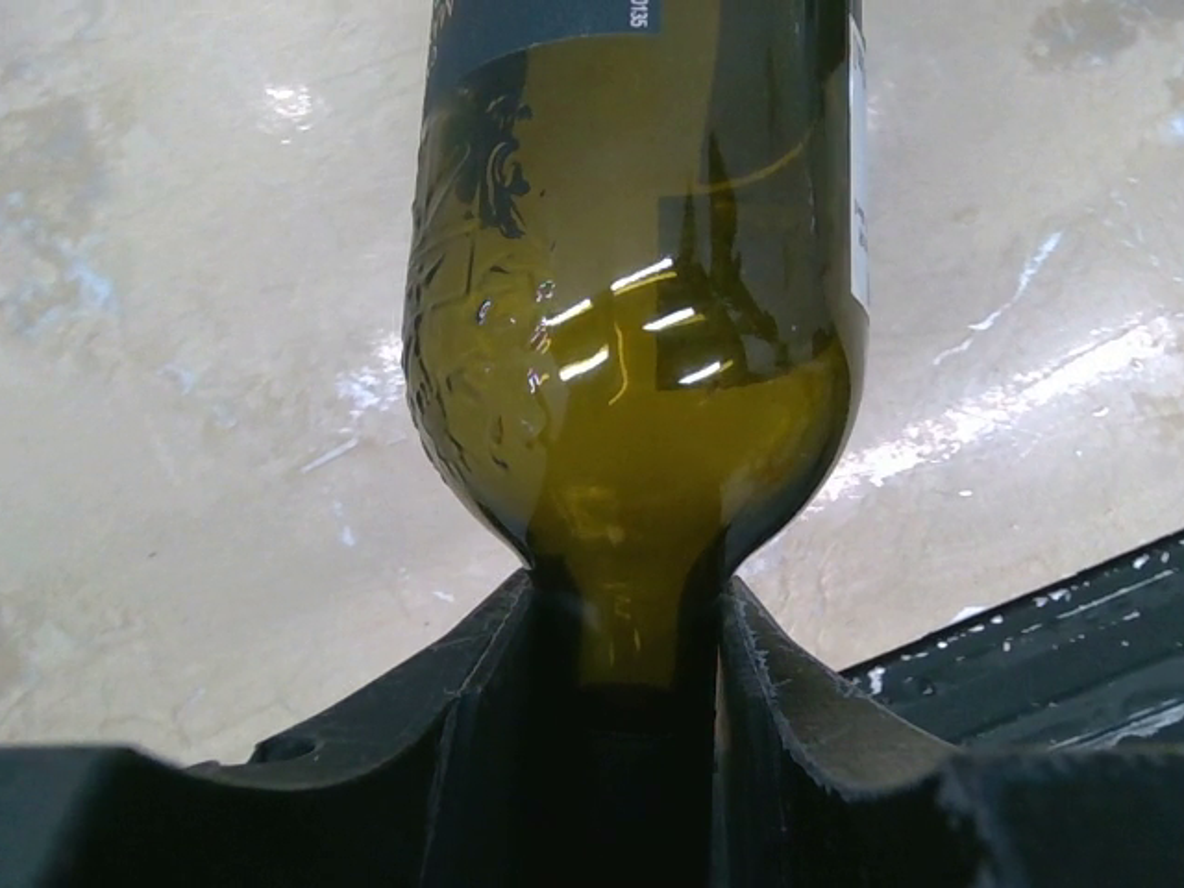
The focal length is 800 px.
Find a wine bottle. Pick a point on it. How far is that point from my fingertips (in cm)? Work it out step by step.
Where the fingertips would meet: at (629, 582), depth ≈ 14.8 cm
Wine bottle: at (635, 295), depth ≈ 10.9 cm
Ahead = object depth - fingertip depth = 10.9 - 14.8 = -3.9 cm
Right of the fingertips ≈ 0.3 cm
Down from the fingertips ≈ -4.6 cm
Total distance = √(ahead² + right² + down²) = √((-3.9)² + 0.3² + (-4.6)²) = 6.0 cm
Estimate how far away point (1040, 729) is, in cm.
31.4
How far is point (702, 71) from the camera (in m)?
0.111
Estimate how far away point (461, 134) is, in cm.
11.7
